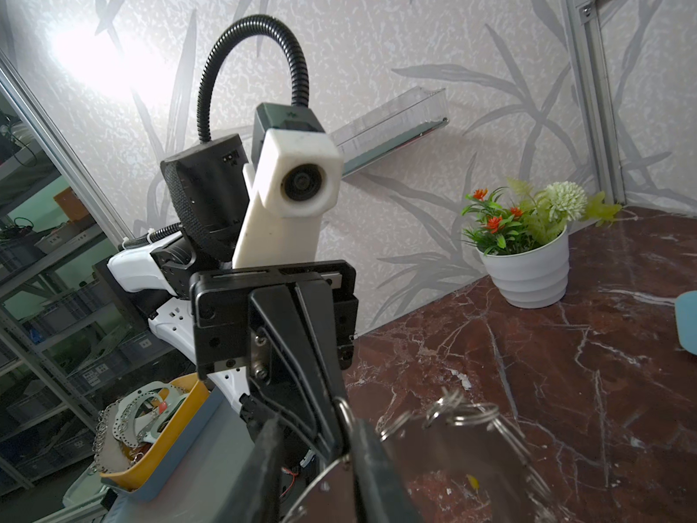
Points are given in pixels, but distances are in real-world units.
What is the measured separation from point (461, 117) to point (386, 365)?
0.509 metres

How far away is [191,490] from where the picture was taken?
0.514 m

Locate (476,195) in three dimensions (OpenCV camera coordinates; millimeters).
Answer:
(218, -107, 543)

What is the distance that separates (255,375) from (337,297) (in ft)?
0.227

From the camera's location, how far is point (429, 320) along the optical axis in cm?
63.8

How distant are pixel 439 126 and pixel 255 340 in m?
0.516

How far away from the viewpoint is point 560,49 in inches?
25.32

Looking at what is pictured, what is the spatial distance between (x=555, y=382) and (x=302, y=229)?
432 millimetres

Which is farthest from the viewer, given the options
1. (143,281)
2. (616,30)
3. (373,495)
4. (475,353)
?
(616,30)

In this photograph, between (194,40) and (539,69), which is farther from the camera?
(539,69)

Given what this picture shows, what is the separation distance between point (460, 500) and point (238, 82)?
73.8 centimetres

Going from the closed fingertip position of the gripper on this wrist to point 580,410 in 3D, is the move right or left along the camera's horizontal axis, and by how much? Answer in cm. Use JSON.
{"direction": "right", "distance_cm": 28.6}

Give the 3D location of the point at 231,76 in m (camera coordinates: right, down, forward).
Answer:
(-0.242, -0.356, 0.582)

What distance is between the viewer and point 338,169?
5.14 inches

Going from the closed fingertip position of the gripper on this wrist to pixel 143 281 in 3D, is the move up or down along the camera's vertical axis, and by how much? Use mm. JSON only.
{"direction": "up", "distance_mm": 30}

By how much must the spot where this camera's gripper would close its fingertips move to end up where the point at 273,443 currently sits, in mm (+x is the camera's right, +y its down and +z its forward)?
(-8, -5, -16)

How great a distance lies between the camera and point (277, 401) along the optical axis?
0.146 m

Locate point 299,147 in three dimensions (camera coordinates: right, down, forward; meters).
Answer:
(-0.021, -0.044, 0.121)

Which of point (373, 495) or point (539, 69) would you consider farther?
point (539, 69)

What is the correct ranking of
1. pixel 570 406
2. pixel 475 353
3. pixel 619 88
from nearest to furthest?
1. pixel 570 406
2. pixel 475 353
3. pixel 619 88

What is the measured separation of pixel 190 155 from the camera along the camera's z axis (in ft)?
0.621

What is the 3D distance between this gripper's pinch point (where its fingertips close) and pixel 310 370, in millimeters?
35

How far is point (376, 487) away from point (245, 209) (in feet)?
0.626

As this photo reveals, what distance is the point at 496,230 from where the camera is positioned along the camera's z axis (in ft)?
1.682

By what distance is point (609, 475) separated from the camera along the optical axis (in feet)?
1.072

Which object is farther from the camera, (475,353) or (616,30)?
(616,30)

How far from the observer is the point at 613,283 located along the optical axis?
20.76 inches
